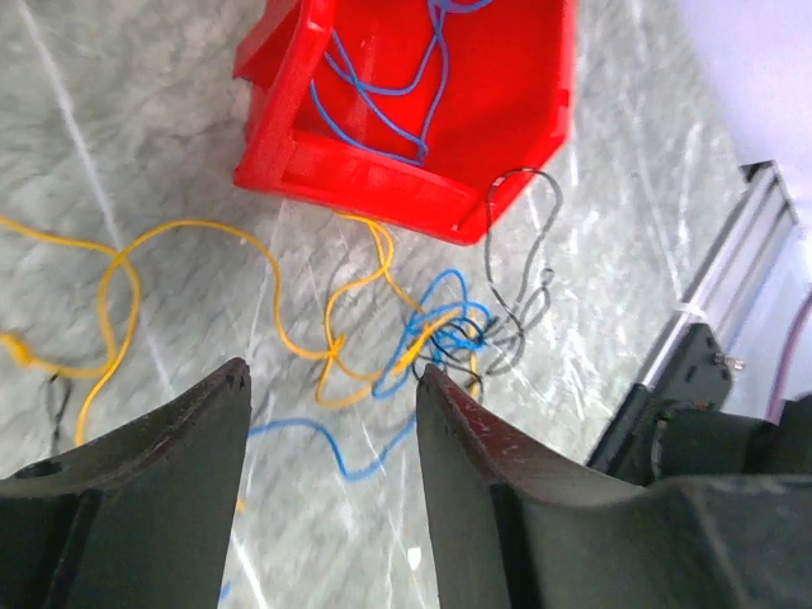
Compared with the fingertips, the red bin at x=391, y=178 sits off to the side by 1.9 cm right.
